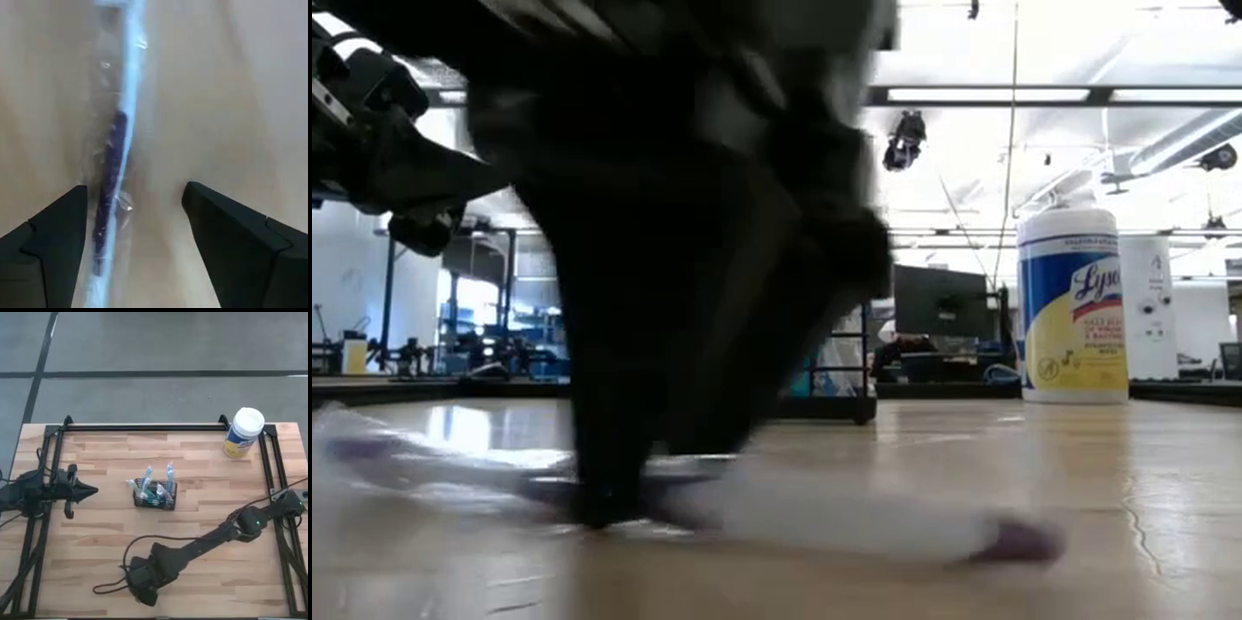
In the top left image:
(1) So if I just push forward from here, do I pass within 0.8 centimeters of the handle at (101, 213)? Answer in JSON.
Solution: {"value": false}
